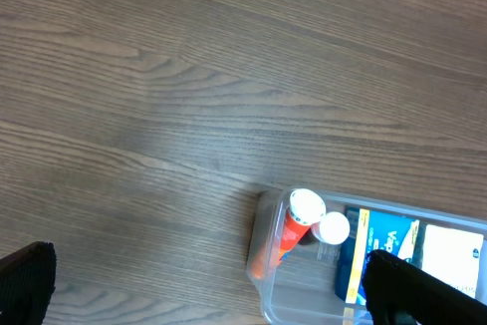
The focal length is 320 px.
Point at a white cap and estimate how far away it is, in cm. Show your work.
Pixel: (330, 230)
Edge pixels: (320, 240), (346, 217)
Size in the image = sqrt((346 - 320)**2 + (240 - 217)**2) = 35 px
True size ~ 3.3 cm
Distance = focal length * true size / size in the image = 320 * 3.3 / 35 = 30.2 cm
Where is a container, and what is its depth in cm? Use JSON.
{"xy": [299, 299], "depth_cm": 40.3}
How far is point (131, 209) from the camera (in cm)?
37.9
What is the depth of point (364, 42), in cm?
44.3
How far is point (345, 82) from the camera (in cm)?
43.5
